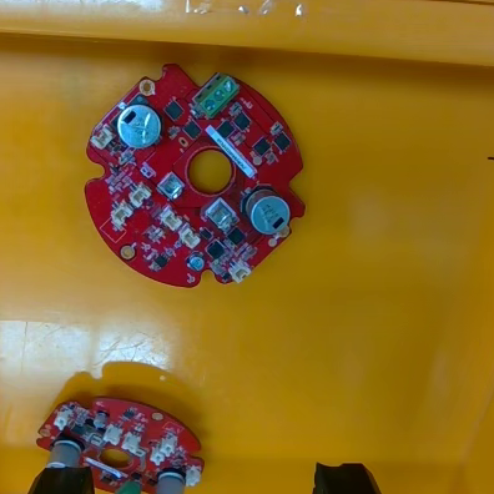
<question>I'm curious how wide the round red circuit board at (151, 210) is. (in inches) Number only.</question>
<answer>3.6</answer>
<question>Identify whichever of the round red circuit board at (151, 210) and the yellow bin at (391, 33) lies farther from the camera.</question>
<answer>round red circuit board</answer>
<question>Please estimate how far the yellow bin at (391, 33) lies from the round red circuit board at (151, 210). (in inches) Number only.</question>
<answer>4.5</answer>
